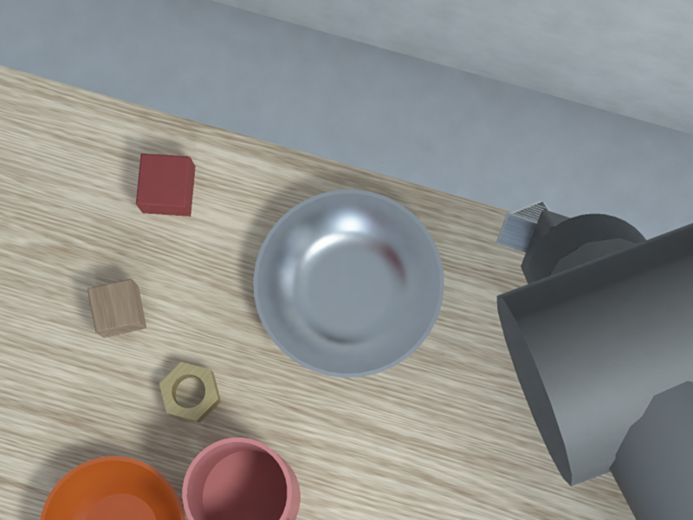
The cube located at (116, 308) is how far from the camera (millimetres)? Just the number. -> 1166
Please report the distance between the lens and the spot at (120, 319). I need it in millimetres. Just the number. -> 1164
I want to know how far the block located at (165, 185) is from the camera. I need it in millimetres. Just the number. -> 1180
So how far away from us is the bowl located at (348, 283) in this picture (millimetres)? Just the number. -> 1193
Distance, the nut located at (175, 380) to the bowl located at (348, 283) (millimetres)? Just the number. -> 146
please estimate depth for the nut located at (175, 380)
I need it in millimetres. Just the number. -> 1168
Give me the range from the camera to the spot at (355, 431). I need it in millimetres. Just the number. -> 1177
